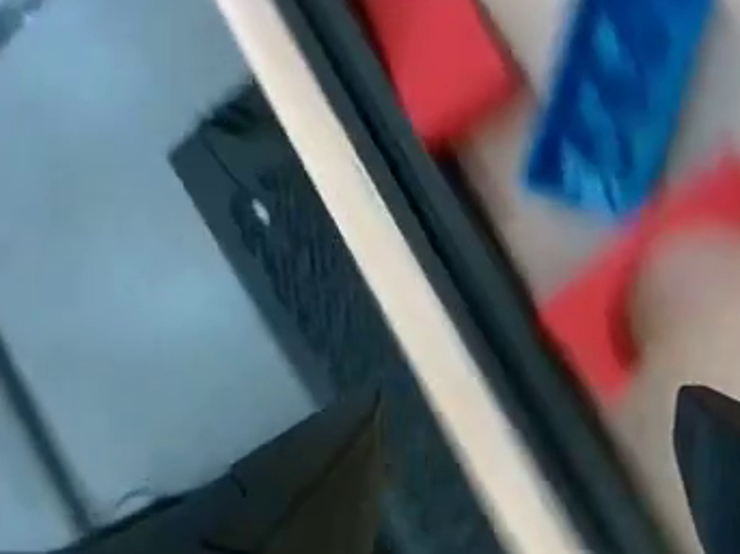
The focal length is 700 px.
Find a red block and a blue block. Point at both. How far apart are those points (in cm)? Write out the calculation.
Red block: pixel (447, 63), depth ≈ 18.7 cm
Blue block: pixel (643, 9), depth ≈ 16.7 cm
Offset across the image ≈ 4.8 cm
Depth offset = 18.7 - 16.7 = 2.0 cm
Distance = √(offset across the image² + depth offset²) = √(4.8² + 2.0²) = 5.2 cm
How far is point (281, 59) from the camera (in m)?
0.216
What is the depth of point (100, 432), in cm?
147.3
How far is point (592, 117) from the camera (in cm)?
17.4
